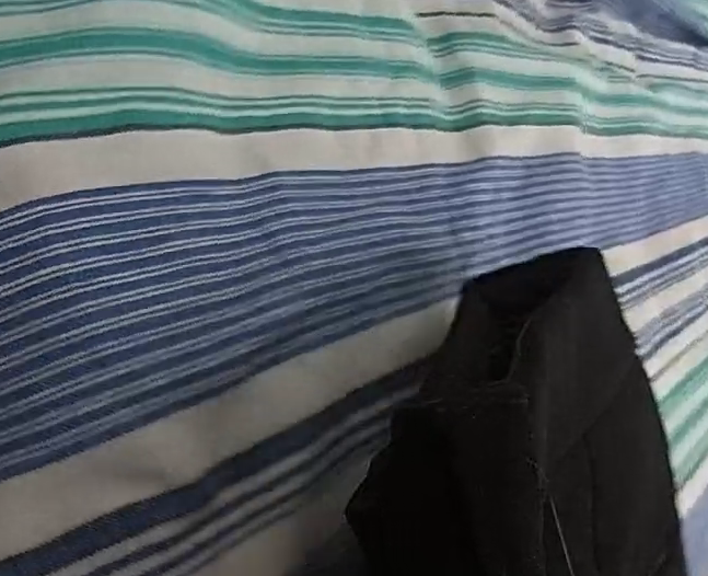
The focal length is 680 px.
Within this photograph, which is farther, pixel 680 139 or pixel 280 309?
pixel 680 139

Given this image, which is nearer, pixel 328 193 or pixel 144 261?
pixel 144 261

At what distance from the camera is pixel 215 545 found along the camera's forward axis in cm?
12.7

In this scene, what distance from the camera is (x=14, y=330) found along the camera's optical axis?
115 mm

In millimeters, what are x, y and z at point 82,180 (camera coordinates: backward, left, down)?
(-132, 57, -23)

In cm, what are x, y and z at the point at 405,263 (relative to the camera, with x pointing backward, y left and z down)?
(-20.4, -1.5, -0.7)

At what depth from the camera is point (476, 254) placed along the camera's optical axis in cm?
23.1

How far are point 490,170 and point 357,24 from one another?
7.6cm

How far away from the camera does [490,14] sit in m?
0.296

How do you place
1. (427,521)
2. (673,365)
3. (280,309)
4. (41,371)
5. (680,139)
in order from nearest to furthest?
(427,521), (41,371), (280,309), (673,365), (680,139)

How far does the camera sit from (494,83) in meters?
0.276

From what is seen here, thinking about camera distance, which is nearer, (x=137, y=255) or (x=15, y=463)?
(x=15, y=463)

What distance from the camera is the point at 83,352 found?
0.400ft

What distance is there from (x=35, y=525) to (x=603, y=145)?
1.072ft

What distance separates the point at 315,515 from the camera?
147 mm

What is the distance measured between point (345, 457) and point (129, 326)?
0.061m

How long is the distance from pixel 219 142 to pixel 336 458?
8.2 cm

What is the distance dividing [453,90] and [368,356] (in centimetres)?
12.7

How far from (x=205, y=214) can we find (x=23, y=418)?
6.4 centimetres

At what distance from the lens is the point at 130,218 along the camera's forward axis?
138 millimetres

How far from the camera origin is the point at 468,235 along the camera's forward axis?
231mm

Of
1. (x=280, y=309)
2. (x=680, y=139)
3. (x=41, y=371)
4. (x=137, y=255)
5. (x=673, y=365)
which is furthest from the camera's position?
(x=680, y=139)

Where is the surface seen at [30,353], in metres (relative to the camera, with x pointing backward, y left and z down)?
(-0.115, 0.061, 0.011)
